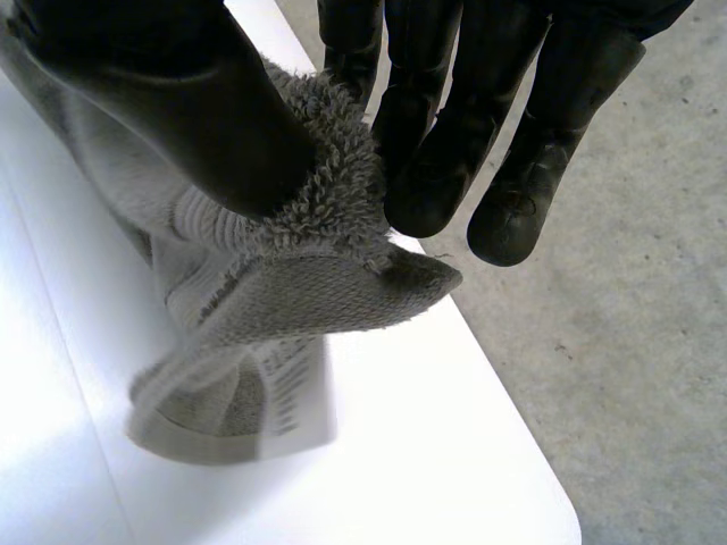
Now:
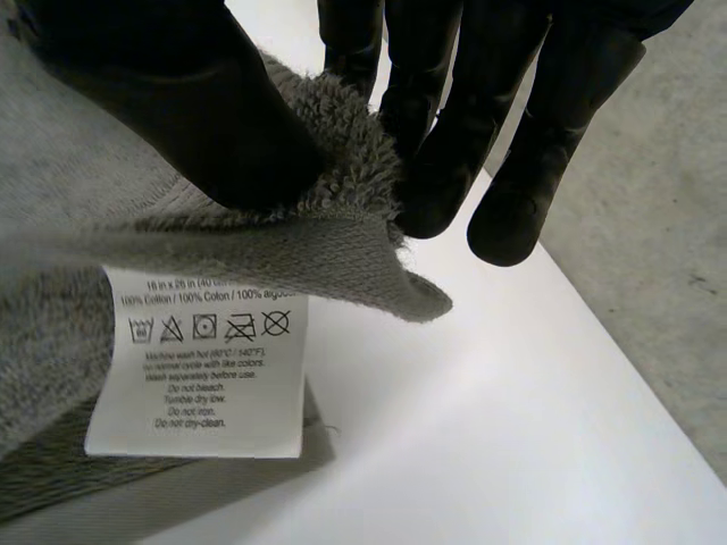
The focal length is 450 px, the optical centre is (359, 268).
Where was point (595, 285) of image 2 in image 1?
[493, 343]
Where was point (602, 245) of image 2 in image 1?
[499, 314]
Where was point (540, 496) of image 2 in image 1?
[418, 503]
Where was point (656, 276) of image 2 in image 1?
[534, 341]
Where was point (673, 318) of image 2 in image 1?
[543, 374]
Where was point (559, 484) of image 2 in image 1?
[434, 495]
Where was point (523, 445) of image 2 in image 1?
[412, 468]
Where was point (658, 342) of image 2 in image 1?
[533, 390]
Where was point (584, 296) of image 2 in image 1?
[485, 351]
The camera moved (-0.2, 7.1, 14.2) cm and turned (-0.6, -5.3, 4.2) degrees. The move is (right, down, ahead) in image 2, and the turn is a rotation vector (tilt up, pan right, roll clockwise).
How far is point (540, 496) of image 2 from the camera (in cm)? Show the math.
In image 1: (418, 503)
Lens distortion: small
Corrected for the turn = (418, 503) rotated by (0.6, 5.3, -4.2) degrees = (478, 495)
Parallax in x = 478 - 540 = -62 px
Pixels from centre = 478 - 359 = 119 px
Depth = (focal length * move right - pixels from centre * move ahead) / parallax = (450 * (-0.2) - 119 * 14.2) / (-62) = (-90 - 1689.8) / (-62) = -1779.8 / (-62) = 28.7 cm
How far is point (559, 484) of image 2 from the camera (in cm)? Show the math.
In image 1: (434, 495)
Lens distortion: small
Corrected for the turn = (434, 495) rotated by (0.6, 5.3, -4.2) degrees = (494, 486)
Parallax in x = 494 - 559 = -65 px
Pixels from centre = 494 - 359 = 135 px
Depth = (focal length * move right - pixels from centre * move ahead) / parallax = (450 * (-0.2) - 135 * 14.2) / (-65) = (-90 - 1917) / (-65) = -2007 / (-65) = 30.9 cm
